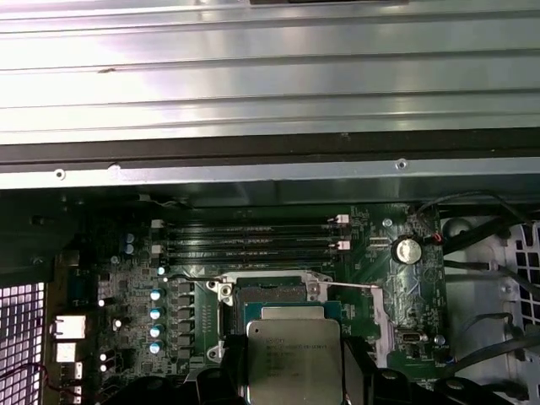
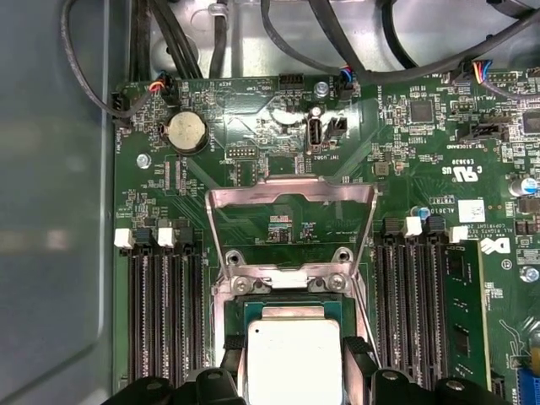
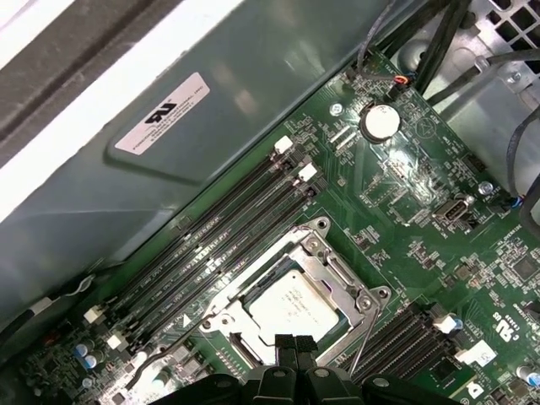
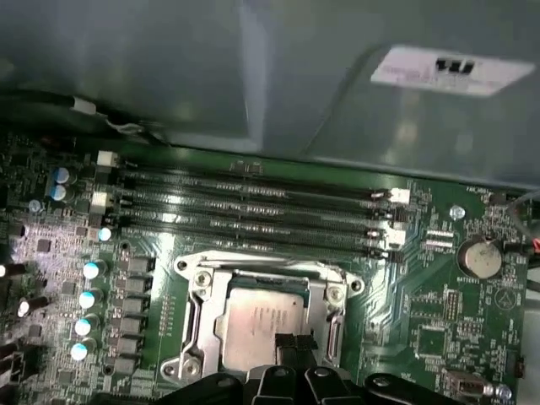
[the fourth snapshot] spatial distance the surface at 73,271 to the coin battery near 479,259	217 millimeters
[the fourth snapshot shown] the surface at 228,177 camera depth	180 millimeters
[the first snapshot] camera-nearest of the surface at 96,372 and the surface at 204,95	the surface at 96,372
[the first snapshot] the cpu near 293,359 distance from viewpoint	150 millimeters
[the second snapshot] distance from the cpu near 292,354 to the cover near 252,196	75 millimeters
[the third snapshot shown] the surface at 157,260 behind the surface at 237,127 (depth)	43 millimeters
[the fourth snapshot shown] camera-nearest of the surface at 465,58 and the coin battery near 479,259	the surface at 465,58
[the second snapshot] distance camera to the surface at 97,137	165 millimeters
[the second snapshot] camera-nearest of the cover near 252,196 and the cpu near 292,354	the cover
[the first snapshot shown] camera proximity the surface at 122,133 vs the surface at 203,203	the surface at 203,203
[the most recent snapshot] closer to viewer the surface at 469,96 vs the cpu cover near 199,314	the surface at 469,96
